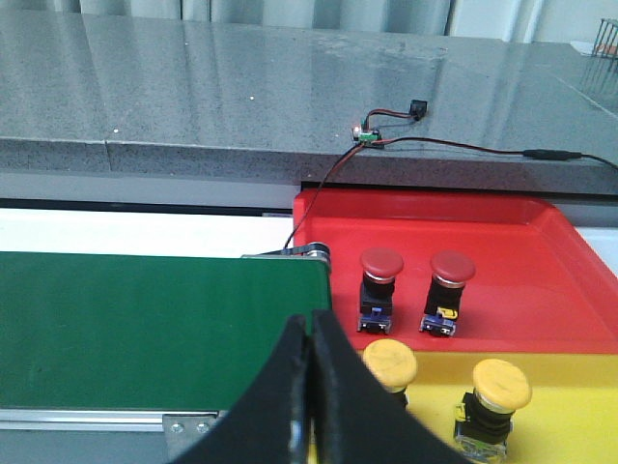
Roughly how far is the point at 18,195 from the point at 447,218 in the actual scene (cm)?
About 53.3 centimeters
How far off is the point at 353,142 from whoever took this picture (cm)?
About 57.6 centimeters
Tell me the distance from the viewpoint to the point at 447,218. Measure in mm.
About 606 millimeters
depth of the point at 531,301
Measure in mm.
About 498 millimeters
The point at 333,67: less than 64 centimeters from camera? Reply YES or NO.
NO
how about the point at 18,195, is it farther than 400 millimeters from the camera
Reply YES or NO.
YES
